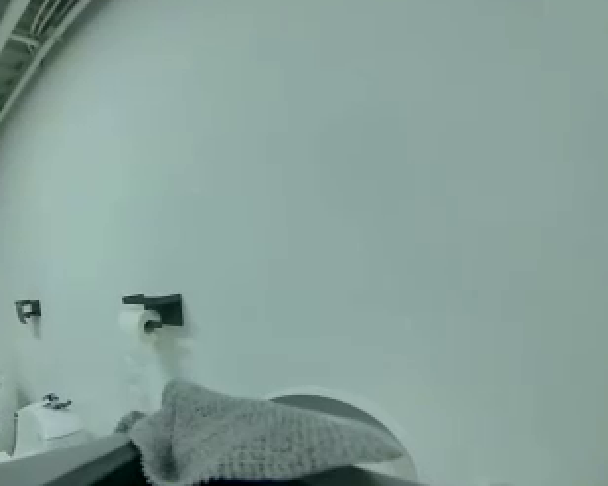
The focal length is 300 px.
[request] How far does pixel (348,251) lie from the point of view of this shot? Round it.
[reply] 66 centimetres
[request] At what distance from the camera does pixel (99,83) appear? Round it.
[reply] 99 centimetres
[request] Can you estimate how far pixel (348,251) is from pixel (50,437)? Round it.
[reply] 116 centimetres
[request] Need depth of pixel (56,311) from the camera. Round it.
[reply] 110 centimetres
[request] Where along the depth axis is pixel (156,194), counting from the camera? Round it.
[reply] 86 centimetres
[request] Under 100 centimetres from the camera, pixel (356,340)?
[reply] Yep
